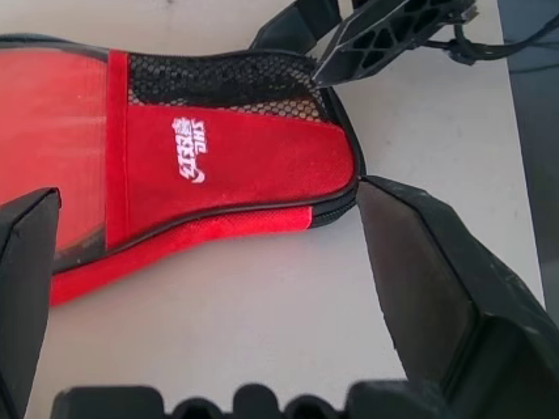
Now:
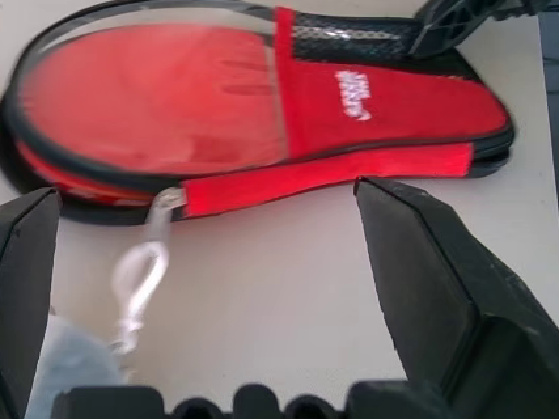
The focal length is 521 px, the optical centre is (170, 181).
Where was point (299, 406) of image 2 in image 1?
on the gripper
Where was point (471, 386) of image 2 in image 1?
on the gripper
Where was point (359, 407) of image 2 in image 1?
on the gripper
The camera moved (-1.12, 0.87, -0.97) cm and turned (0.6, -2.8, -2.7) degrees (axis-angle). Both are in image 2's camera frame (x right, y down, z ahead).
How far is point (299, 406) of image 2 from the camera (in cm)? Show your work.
Same point in image 1: it moves with the camera, so can't triangulate
Depth ≈ 6.4 cm
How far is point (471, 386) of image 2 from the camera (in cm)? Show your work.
Same point in image 1: it moves with the camera, so can't triangulate
Depth ≈ 8.0 cm
